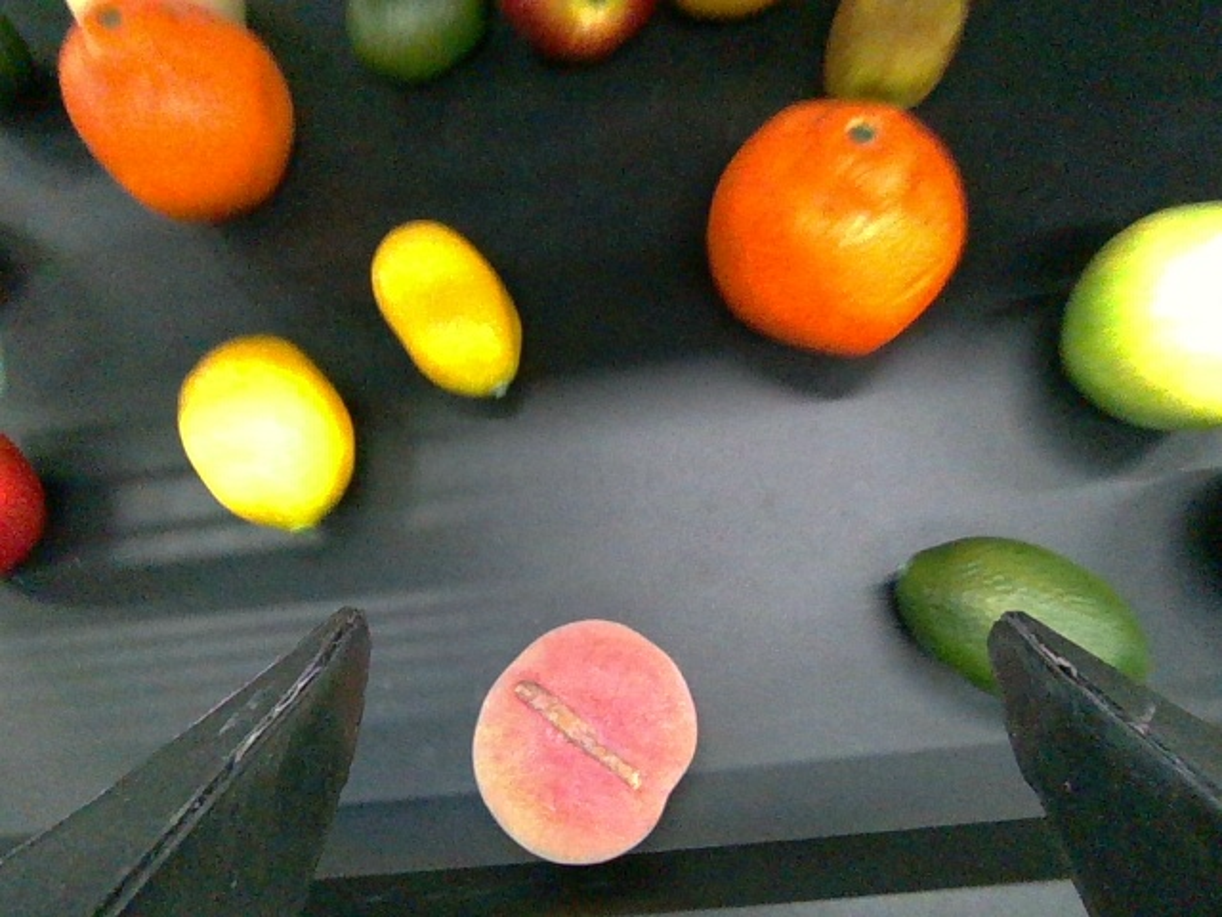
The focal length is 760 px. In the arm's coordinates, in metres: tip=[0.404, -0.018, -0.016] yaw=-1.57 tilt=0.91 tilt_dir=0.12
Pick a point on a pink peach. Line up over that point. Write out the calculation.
Pink peach: at (583, 738)
Spot straight below the gripper: (699, 720)
Offset right in the picture ≈ -0.038 m
Offset up in the picture ≈ -0.006 m
Picture right, in the arm's axes = (cos(yaw), sin(yaw)) = (cos(-1.57), sin(-1.57)) = (0.001, -1.000)
Picture up, in the arm's axes = (-sin(yaw), cos(yaw)) = (1.000, 0.001)
Move = offset right × picture right + offset up × picture up = -0.038 × (0.001, -1.000) + (-0.006) × (1.000, 0.001) = (-0.006, 0.038) m
New position = tip + move = (0.404, -0.018) + (-0.006, 0.038) = (0.398, 0.020) m
Distance to move = √((-0.006)² + 0.038²) = 0.038 m
Already lined up (within 0.02 m)? 0.038 ≥ 0.02, so no
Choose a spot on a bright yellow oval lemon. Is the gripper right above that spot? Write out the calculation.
Bright yellow oval lemon: at (264, 430)
Spot straight below the gripper: (699, 720)
Offset right in the picture ≈ -0.159 m
Offset up in the picture ≈ 0.099 m
Picture right, in the arm's axes = (cos(yaw), sin(yaw)) = (cos(-1.57), sin(-1.57)) = (0.001, -1.000)
Picture up, in the arm's axes = (-sin(yaw), cos(yaw)) = (1.000, 0.001)
Move = offset right × picture right + offset up × picture up = -0.159 × (0.001, -1.000) + 0.099 × (1.000, 0.001) = (0.099, 0.159) m
New position = tip + move = (0.404, -0.018) + (0.099, 0.159) = (0.503, 0.141) m
Distance to move = √(0.099² + 0.159²) = 0.187 m
Lined up (within 0.02 m)? 0.187 ≥ 0.02, so no
